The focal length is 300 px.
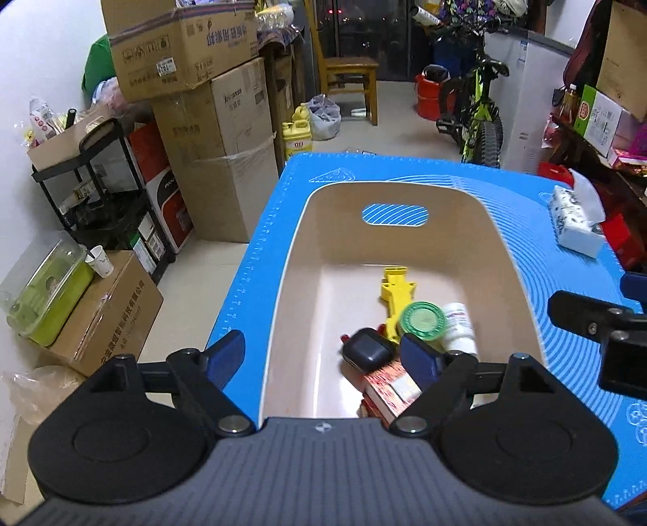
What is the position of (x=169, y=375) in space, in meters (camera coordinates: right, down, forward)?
(-0.051, 0.036, 0.085)

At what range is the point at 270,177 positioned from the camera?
1186mm

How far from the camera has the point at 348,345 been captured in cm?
28.1

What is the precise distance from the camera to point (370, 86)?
5.564 feet

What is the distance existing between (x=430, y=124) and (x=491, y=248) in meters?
1.96

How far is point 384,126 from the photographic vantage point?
1.85 meters

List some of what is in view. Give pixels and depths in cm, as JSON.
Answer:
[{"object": "green round tin", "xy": [423, 320], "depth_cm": 28.2}, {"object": "white pill bottle", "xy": [459, 326], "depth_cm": 28.1}, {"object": "blue mat", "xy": [539, 253], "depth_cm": 39.7}, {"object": "red patterned box", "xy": [390, 389], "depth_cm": 22.2}, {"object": "beige bin", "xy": [295, 259], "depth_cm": 27.2}, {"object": "dark rounded case", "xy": [368, 354], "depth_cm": 27.0}]

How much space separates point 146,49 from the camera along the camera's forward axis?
0.52 metres

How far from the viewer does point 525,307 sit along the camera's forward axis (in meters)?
0.21

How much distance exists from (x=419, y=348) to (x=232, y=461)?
8.8cm

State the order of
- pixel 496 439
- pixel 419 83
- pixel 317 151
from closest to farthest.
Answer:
pixel 496 439
pixel 317 151
pixel 419 83

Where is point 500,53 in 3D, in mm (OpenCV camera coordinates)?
(930, -1116, 1101)

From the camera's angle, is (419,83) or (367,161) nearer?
(367,161)

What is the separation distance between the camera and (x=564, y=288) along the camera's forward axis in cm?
34.5

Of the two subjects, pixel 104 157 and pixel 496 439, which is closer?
pixel 496 439

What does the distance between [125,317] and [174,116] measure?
0.62 meters

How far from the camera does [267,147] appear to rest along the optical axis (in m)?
1.11

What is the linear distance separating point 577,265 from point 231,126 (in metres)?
0.95
